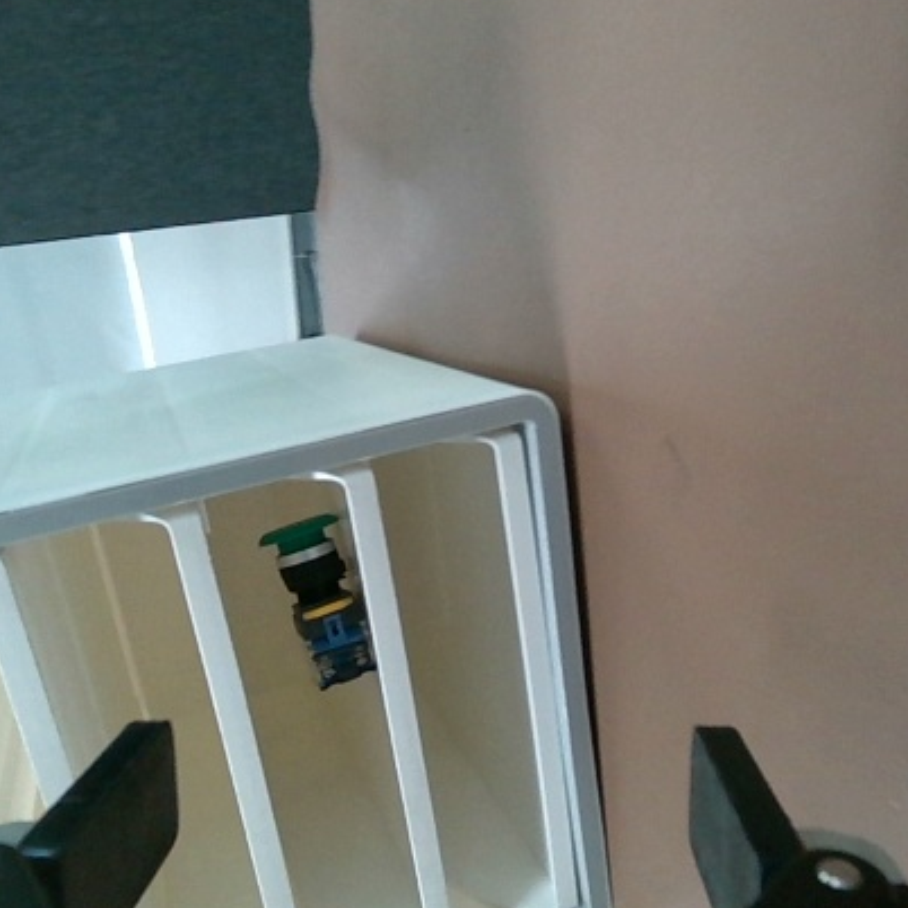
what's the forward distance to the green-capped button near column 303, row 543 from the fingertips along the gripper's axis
250 mm
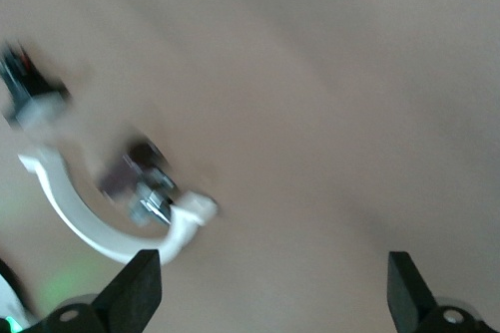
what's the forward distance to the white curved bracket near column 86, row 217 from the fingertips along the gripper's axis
227 mm
